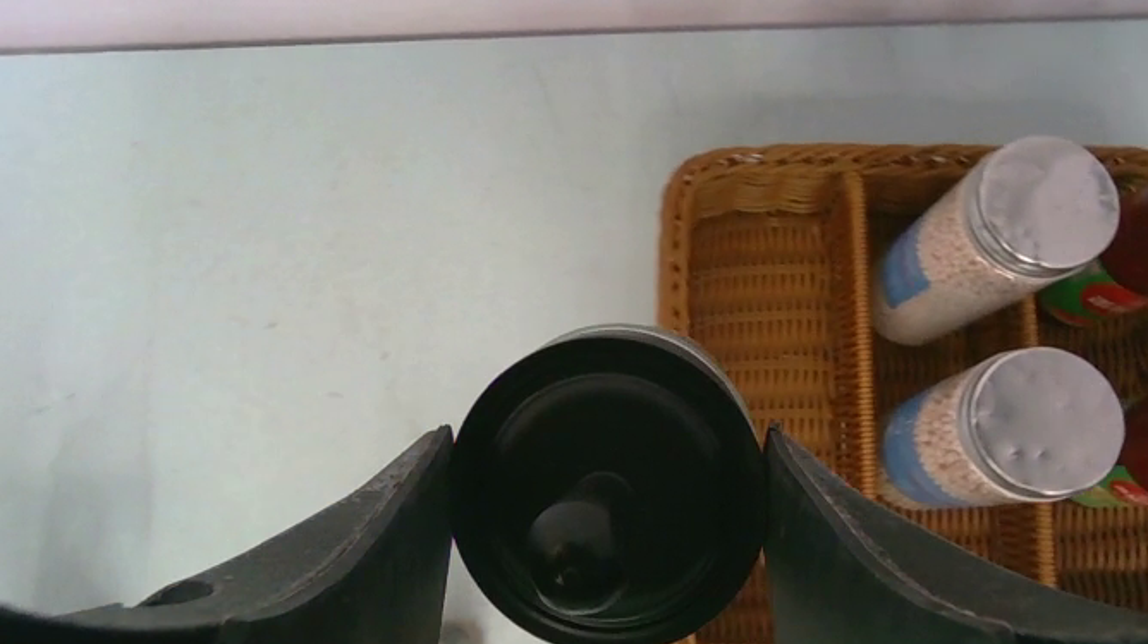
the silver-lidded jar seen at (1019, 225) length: 12 centimetres
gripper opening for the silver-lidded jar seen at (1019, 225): 6 centimetres
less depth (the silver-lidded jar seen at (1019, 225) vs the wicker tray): the silver-lidded jar
